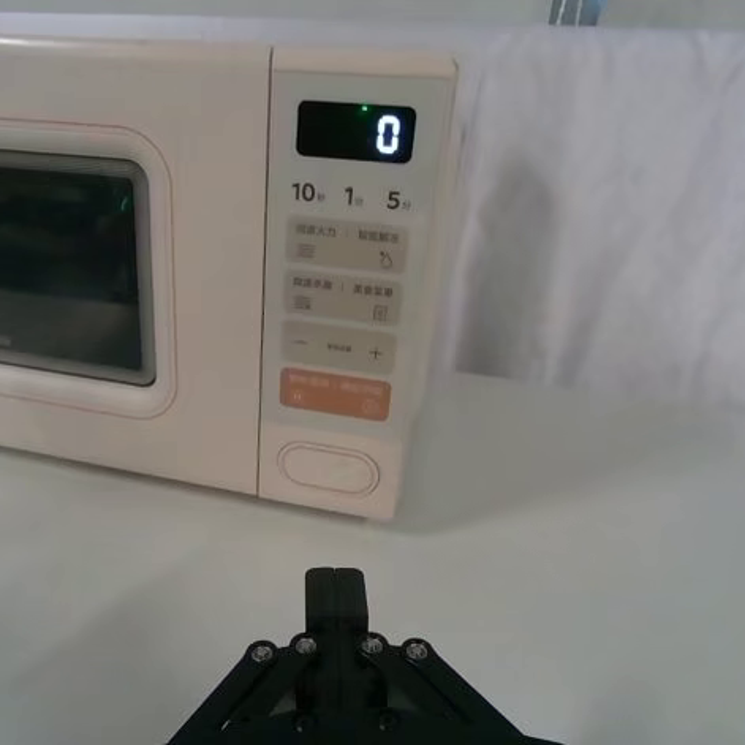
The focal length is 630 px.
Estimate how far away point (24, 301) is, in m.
0.363
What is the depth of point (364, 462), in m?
0.345
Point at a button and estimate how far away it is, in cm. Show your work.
Position in the image: (332, 468)
Edge pixels: (278, 458), (379, 478)
Span in pixels = √((379 - 278)² + (478 - 458)²) = 103 px
Physical span ≈ 5.8 cm
Distance = focal length × physical span / span in pixels = 630 × 5.8 / 103 = 35.5 cm
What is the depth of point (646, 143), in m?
0.558
